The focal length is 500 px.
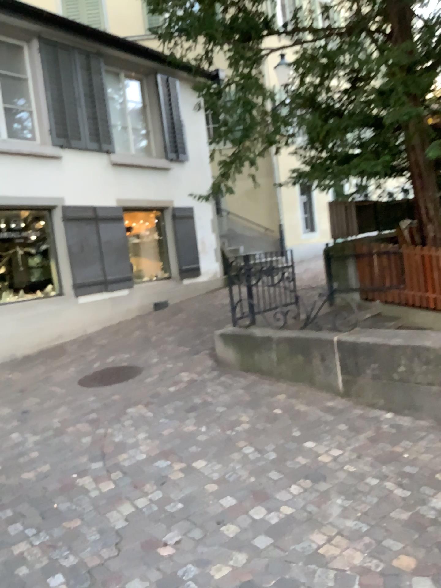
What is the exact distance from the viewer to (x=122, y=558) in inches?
95.0

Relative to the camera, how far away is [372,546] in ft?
7.72

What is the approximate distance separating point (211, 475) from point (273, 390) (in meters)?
1.57

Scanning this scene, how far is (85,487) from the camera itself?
312 cm

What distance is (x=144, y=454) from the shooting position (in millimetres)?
3496

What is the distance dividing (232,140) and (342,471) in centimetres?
274

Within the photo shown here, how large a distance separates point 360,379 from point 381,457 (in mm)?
1081

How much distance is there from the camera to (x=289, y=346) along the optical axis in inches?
191

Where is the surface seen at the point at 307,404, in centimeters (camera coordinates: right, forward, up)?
(75, 419, -99)

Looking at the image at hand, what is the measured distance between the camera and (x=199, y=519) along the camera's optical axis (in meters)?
2.67

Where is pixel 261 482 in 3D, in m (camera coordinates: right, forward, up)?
(0.26, 3.00, -1.18)

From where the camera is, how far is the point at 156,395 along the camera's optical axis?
473cm

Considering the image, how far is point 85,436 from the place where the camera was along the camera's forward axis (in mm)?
3918

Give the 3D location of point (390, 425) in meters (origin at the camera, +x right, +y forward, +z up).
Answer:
(1.27, 3.69, -1.02)

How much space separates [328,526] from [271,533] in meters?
0.30

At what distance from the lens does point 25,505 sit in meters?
2.97
